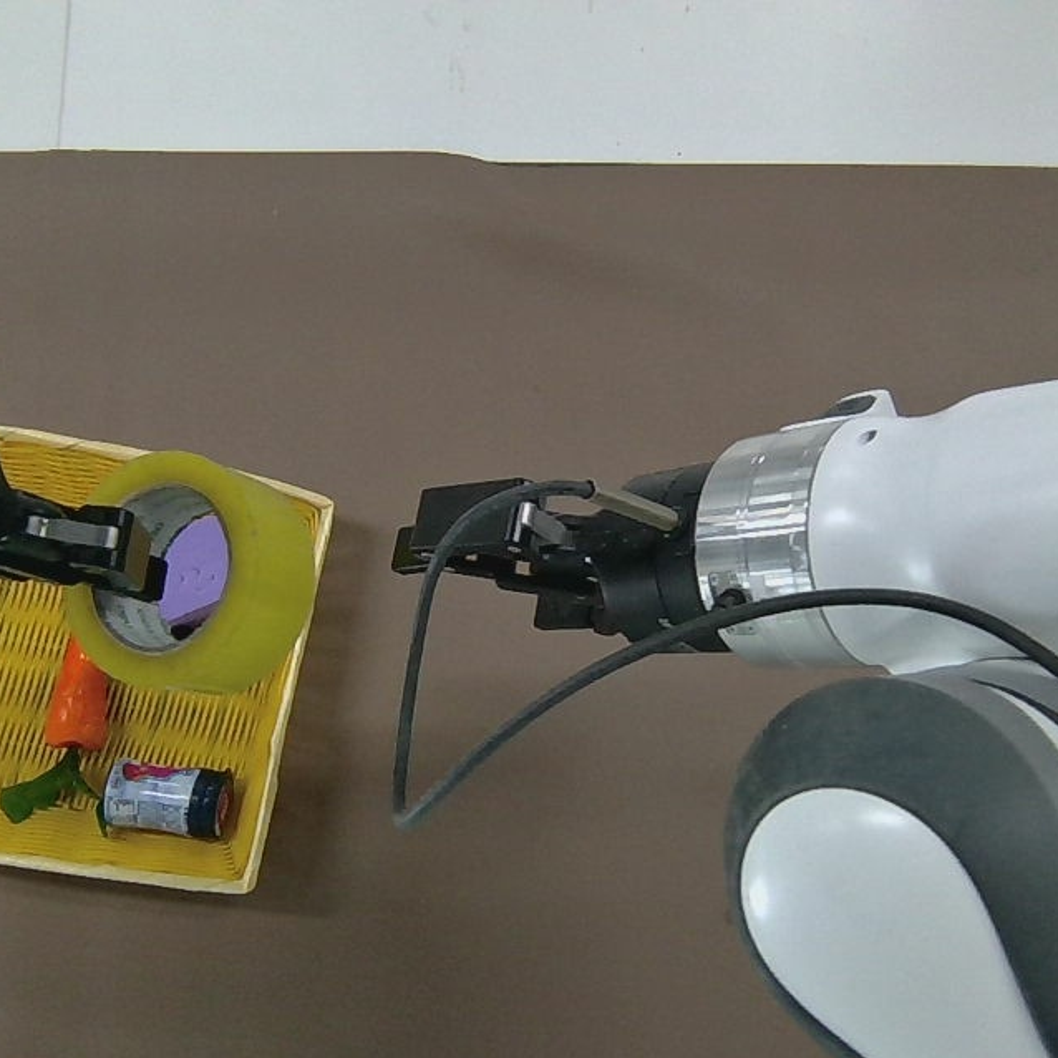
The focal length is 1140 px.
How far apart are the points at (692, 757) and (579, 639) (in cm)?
12.4
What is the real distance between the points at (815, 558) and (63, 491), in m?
0.646
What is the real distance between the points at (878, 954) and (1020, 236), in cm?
82.1
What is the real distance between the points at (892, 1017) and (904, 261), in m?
0.780
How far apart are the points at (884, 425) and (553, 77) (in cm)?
68.3
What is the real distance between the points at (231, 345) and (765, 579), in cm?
63.5
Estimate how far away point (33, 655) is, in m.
0.857
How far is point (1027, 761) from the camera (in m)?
0.271
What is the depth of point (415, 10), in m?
0.956
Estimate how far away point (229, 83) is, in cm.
93.6
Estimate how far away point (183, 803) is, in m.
0.794
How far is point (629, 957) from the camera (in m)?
0.849
